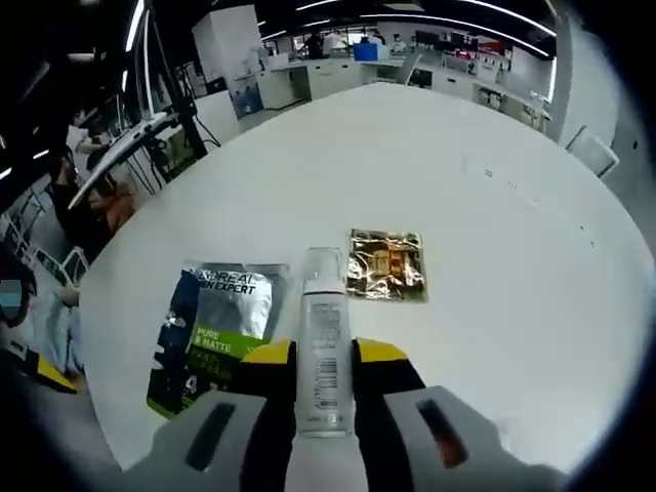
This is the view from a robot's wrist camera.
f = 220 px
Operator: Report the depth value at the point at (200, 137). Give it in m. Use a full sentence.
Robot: Along the camera's viewing axis, the point at (200, 137) is 0.476 m out.
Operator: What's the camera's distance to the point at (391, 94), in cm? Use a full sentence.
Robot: The point at (391, 94) has a depth from the camera of 53.1 cm.
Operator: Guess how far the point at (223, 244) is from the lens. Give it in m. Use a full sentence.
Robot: From where the picture was taken, the point at (223, 244) is about 0.210 m away.
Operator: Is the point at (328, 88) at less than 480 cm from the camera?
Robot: yes
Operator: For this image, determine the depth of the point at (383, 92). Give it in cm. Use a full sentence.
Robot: In camera coordinates, the point at (383, 92) has a depth of 55.2 cm.
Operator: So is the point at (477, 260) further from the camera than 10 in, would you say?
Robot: no
